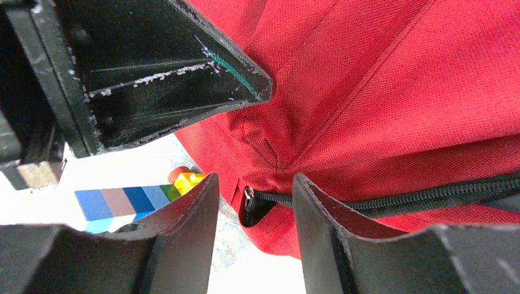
(1) With the black zip at column 481, row 191 as the goal, is the required motion of the bag at column 389, row 117 to the left or to the right in the image? Answer in JSON.
Solution: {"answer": "right"}
(2) Measured from the bag at column 389, row 117, is the black zip at column 481, row 191 up or down in the camera frame? Answer in JSON.
Solution: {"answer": "down"}
